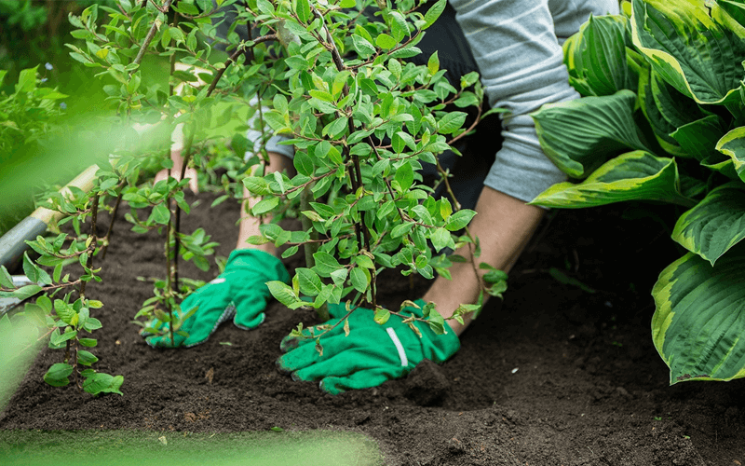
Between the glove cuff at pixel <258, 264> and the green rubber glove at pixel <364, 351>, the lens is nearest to the green rubber glove.
